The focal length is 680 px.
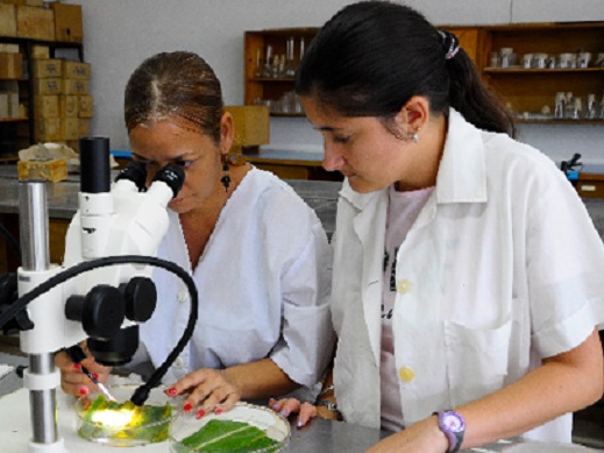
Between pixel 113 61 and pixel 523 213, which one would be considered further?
pixel 113 61

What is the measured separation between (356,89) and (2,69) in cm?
540

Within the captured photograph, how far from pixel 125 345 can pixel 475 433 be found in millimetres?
517

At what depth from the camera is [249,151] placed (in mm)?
5717

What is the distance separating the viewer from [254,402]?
1244 millimetres

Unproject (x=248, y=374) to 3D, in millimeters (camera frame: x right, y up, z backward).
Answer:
(-102, -281, -1282)

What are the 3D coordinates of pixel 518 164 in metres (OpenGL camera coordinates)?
(0.34, 0.10, -1.08)

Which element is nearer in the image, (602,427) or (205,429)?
(205,429)

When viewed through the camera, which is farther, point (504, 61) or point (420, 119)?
point (504, 61)

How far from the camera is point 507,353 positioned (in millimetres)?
1096

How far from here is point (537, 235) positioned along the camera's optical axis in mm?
1031

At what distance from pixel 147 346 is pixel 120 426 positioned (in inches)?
14.0

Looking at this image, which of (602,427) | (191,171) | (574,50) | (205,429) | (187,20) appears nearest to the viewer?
(205,429)

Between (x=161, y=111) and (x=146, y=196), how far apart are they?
561 millimetres

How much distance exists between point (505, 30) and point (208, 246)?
14.3 feet

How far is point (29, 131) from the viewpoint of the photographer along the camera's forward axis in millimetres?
6110

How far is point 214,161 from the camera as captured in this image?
4.45 ft

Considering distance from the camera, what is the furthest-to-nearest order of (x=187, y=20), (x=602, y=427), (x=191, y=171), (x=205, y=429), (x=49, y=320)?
(x=187, y=20) → (x=602, y=427) → (x=191, y=171) → (x=205, y=429) → (x=49, y=320)

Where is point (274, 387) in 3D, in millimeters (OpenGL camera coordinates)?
(-54, -311, -1306)

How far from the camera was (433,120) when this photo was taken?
1.14 m

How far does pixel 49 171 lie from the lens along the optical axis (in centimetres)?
358

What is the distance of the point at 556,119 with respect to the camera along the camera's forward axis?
4.97m

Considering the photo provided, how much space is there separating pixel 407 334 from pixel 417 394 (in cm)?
10
